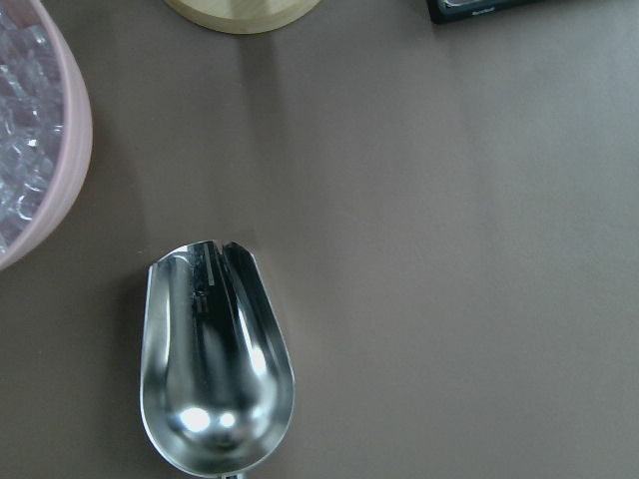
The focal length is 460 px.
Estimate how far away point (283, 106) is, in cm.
33.0
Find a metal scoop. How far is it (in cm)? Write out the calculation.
Position in the image: (218, 383)
Opposite edges: (142, 356), (289, 362)
Apparent size = √((289 − 142)² + (362 − 356)²) = 147 px
Real size ≈ 9.5 cm
Distance from the camera = focal length × real size / apparent size = 460 × 9.5 / 147 = 29.7 cm
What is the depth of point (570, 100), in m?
0.341
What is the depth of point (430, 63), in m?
0.336
